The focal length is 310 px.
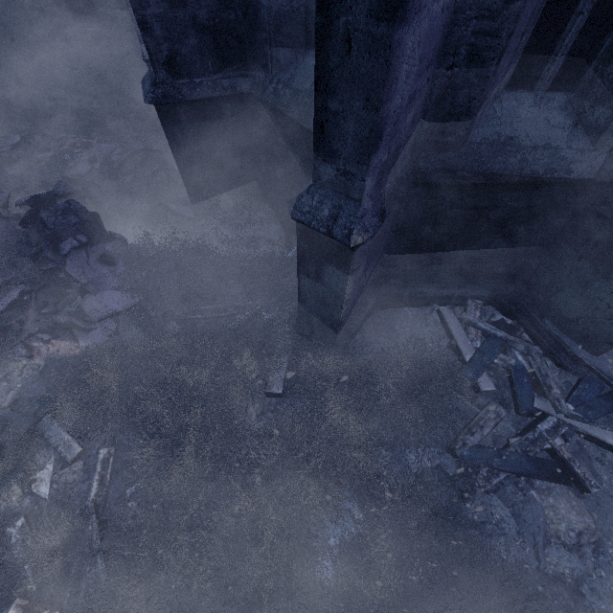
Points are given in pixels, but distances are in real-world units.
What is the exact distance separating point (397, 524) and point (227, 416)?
2.19 meters

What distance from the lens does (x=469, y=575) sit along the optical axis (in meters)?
2.85

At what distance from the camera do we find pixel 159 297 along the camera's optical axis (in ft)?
15.1

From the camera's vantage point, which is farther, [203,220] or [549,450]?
[203,220]

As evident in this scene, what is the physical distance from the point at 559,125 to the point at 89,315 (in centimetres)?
631

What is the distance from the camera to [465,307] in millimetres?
4891

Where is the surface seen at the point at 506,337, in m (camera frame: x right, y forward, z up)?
(2.88, 4.42, -0.45)

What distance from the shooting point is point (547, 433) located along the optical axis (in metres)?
3.75

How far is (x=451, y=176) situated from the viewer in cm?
302

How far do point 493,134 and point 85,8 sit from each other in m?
7.84

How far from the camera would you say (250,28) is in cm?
377

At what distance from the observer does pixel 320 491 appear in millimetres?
3182

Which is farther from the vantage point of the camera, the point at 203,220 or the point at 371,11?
the point at 203,220

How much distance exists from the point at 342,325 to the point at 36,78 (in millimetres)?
8806

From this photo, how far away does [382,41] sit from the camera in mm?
1641

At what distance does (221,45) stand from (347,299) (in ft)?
11.6

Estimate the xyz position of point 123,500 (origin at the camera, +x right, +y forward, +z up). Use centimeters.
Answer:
(-206, 344, -218)

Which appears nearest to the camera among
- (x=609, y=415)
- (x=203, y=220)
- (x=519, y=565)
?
(x=519, y=565)

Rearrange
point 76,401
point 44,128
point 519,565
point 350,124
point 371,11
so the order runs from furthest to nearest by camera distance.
point 44,128 > point 76,401 > point 519,565 > point 350,124 > point 371,11

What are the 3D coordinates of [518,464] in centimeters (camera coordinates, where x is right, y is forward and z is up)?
(243, 352, -181)

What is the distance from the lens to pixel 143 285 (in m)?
4.91

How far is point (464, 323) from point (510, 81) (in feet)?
9.75

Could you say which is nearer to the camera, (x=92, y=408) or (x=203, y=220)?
(x=92, y=408)
